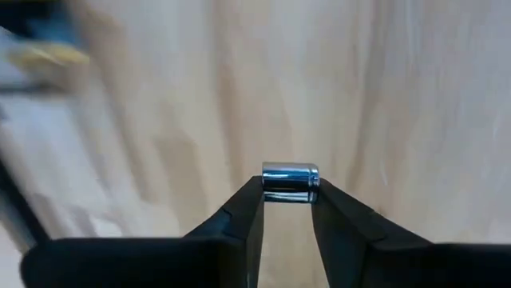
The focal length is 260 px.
The width of the small shiny socket is 0.020 m.
The distance between the lens and the small shiny socket is 0.094 m.
